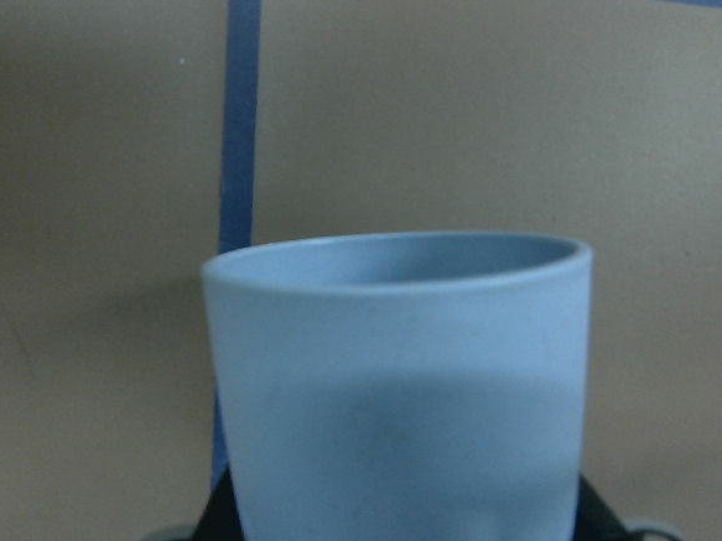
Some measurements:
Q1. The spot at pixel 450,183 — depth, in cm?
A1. I'd estimate 18 cm.

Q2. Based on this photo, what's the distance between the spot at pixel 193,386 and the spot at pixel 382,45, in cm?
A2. It comes to 12 cm.

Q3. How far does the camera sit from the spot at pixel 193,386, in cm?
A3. 18 cm or so.

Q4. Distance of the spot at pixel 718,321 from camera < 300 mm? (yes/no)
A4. yes

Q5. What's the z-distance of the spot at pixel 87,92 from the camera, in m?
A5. The camera is 0.17 m from the spot at pixel 87,92.

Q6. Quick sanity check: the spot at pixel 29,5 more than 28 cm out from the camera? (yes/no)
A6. no

